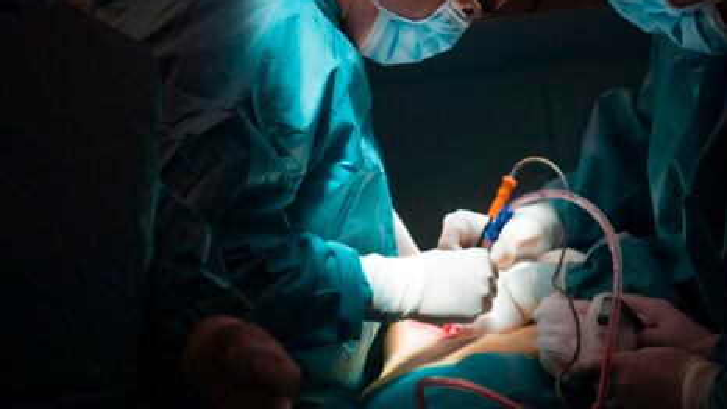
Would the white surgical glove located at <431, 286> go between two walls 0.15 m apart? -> Yes
